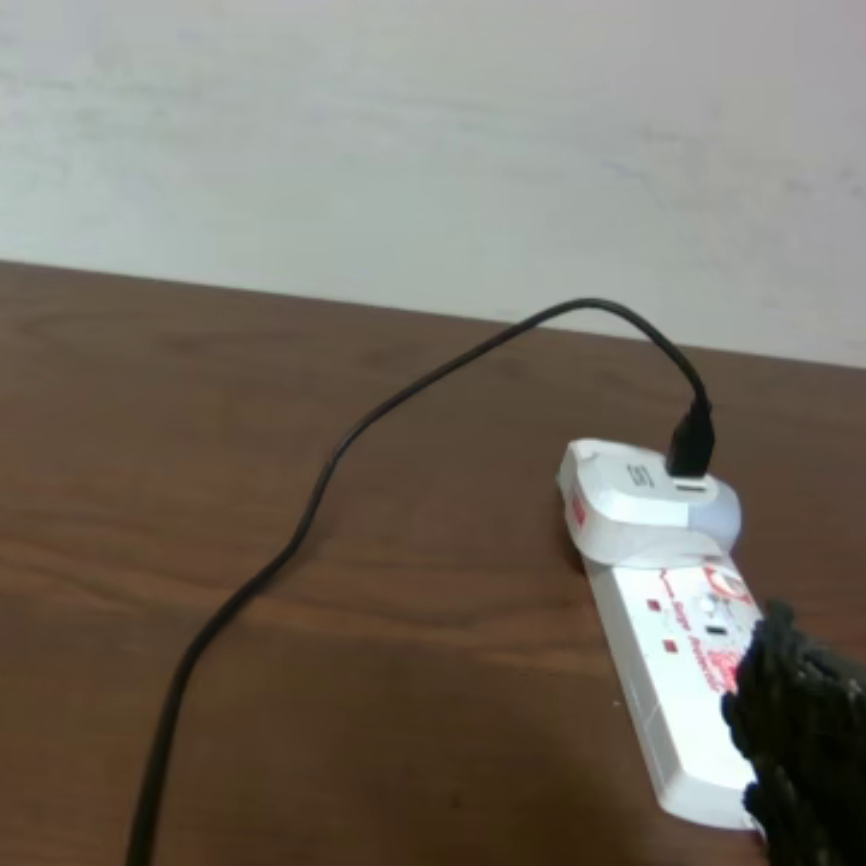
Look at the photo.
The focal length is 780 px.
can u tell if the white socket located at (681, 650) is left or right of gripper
Right
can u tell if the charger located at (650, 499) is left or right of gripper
Right
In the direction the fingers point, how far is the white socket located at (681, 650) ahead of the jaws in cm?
16.4 cm
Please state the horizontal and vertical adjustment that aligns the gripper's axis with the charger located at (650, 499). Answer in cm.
13.6 cm to the right, then 9.2 cm down
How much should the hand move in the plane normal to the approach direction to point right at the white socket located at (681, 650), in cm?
13.5 cm to the right, then 12.9 cm down
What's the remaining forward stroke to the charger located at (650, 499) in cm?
21.5 cm
